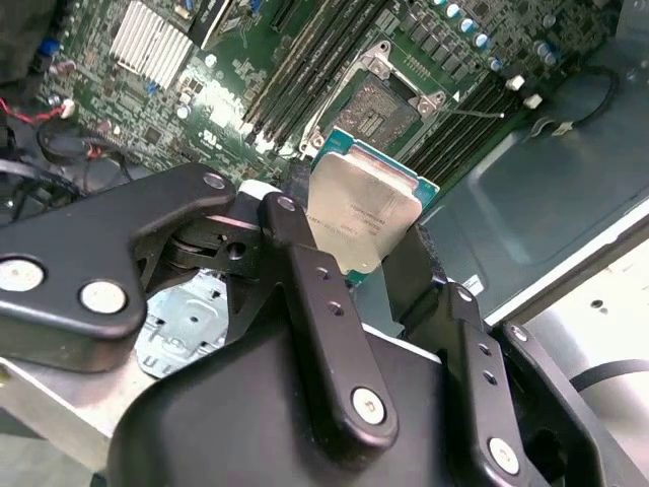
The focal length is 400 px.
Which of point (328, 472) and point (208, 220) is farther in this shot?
point (208, 220)

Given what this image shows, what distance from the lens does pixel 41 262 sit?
6.1 cm

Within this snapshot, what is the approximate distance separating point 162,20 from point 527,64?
0.843 ft

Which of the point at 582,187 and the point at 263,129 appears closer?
the point at 582,187

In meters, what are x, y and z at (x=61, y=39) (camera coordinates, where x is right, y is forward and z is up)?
(-0.186, 0.282, 0.144)

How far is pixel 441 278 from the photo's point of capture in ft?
0.415

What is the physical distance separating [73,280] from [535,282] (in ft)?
0.684

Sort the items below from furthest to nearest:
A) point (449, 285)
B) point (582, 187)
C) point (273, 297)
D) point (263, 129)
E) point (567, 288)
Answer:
point (263, 129) > point (582, 187) > point (567, 288) > point (449, 285) > point (273, 297)

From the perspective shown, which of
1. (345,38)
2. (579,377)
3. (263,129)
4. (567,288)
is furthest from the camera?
(579,377)

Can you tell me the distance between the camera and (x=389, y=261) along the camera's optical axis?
154 millimetres

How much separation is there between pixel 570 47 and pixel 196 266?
308 millimetres

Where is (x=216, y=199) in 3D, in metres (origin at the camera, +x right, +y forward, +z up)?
(-0.026, 0.098, 0.010)

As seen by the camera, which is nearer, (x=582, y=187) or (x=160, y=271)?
(x=160, y=271)

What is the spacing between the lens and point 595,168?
9.02 inches

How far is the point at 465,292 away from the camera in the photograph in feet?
0.403

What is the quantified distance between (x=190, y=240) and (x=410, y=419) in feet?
0.210

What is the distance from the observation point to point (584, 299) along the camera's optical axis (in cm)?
39.0

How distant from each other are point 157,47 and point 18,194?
0.453 feet

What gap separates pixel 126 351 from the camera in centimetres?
6.3

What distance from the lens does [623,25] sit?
22.7 centimetres

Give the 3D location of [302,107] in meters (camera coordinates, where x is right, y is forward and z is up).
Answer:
(-0.015, 0.303, 0.101)

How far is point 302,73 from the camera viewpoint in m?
0.291

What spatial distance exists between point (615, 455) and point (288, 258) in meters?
0.080
